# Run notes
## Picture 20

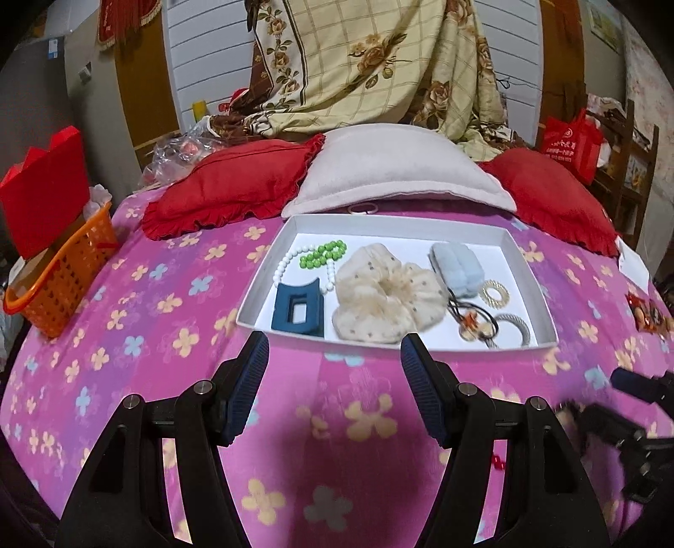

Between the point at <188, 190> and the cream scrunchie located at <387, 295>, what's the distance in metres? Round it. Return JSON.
{"value_m": 0.46}
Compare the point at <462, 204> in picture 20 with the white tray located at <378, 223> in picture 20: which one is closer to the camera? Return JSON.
{"value": "white tray located at <378, 223> in picture 20"}
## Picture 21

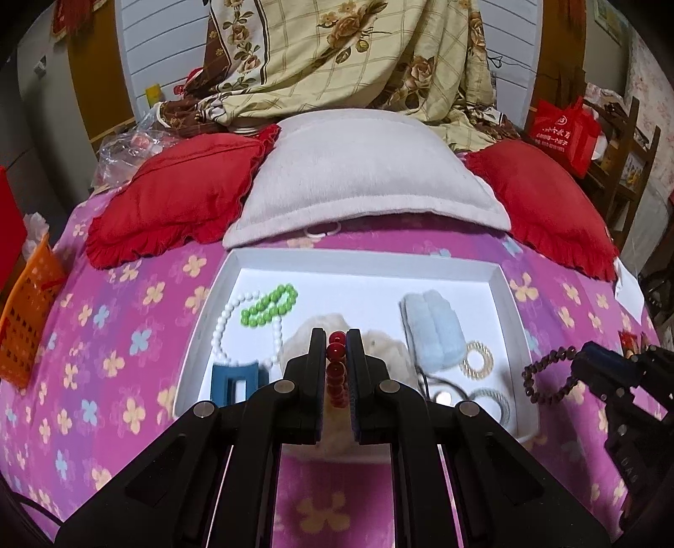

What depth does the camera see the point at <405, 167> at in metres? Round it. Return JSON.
{"value_m": 0.32}
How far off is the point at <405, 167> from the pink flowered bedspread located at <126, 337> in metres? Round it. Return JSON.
{"value_m": 0.44}
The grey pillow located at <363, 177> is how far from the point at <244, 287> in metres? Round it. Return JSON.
{"value_m": 0.21}
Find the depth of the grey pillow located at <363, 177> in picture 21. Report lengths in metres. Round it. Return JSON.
{"value_m": 0.32}
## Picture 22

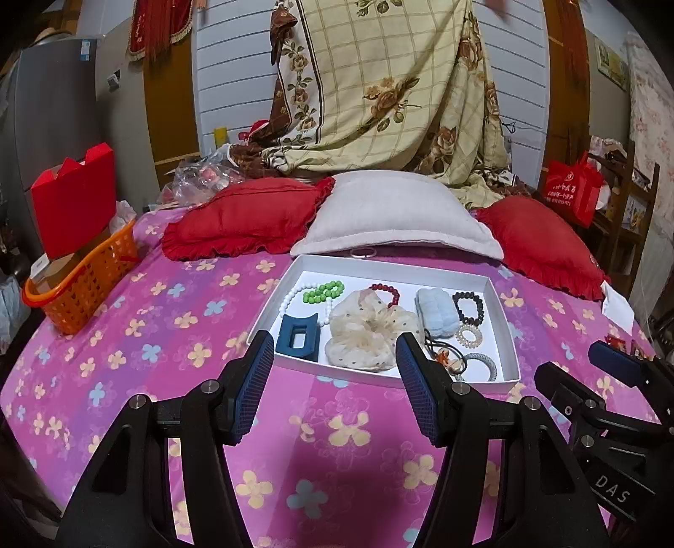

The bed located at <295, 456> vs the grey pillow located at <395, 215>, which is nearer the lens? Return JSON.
{"value": "bed"}
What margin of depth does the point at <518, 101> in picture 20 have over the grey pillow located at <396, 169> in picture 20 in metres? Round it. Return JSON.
{"value_m": 0.37}
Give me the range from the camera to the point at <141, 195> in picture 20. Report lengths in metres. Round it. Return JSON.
{"value_m": 0.63}
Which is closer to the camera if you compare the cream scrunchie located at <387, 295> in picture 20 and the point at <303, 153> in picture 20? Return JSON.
{"value": "cream scrunchie located at <387, 295> in picture 20"}
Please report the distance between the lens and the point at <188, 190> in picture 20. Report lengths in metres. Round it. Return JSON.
{"value_m": 0.46}
